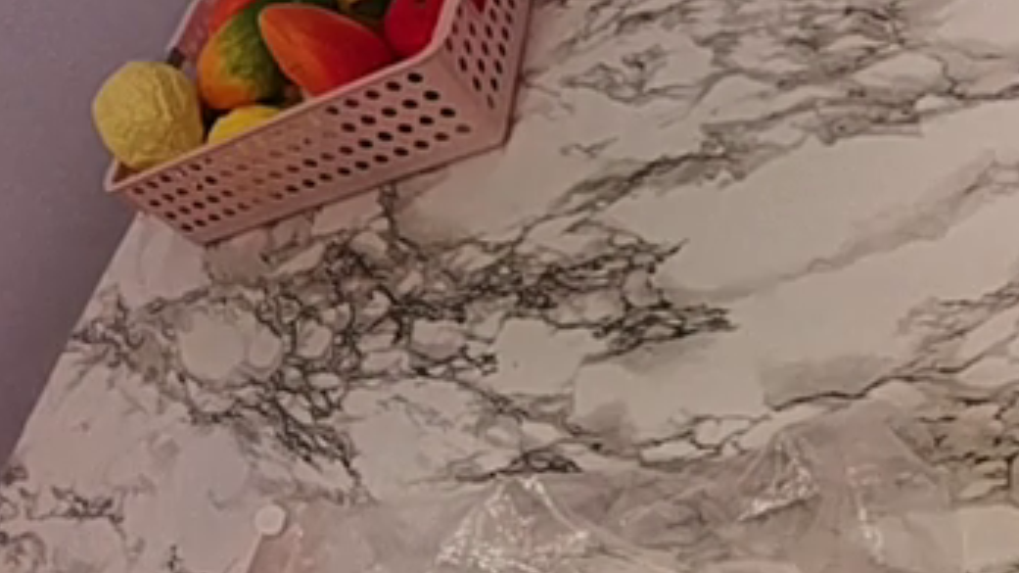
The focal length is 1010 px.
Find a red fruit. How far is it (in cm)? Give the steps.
Position in the image: (324, 51)
Endpoints: (276, 61), (355, 21)
Apparent span = sqrt((355 - 276)**2 + (61 - 21)**2) = 89 px
Physical span ~ 5.3 cm
Depth = focal length * physical span / apparent span = 1010 * 5.3 / 89 = 60.1 cm
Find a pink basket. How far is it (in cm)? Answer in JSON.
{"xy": [436, 110], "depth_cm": 55.6}
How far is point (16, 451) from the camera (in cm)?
63.2
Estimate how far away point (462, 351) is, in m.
0.491
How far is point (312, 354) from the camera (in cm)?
54.4
